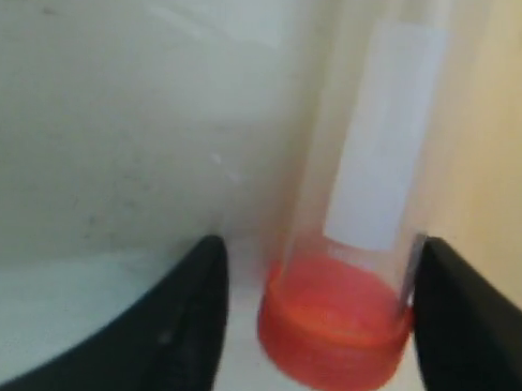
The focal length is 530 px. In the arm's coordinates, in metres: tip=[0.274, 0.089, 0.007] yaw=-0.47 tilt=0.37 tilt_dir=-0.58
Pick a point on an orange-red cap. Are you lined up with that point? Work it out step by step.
Orange-red cap: at (333, 340)
Going straight down, the gripper lands at: (323, 275)
Error right in the image ~ -0.007 m
Error up in the image ~ 0.002 m
Image right, in the arm's axes = (cos(yaw), sin(yaw)) = (cos(-0.47), sin(-0.47)) = (0.892, -0.453)
Image up, in the arm's axes = (-sin(yaw), cos(yaw)) = (0.453, 0.892)
Move = error right * image right + error up * image up = -0.007 * (0.892, -0.453) + 0.002 * (0.453, 0.892) = (-0.005, 0.005) m
New position = tip + move = (0.274, 0.089) + (-0.005, 0.005) = (0.269, 0.094) m
Distance to move = sqrt((-0.005)**2 + 0.005**2) = 0.007 m
Lined up (within 0.02 m)? 0.007 < 0.02, so yes
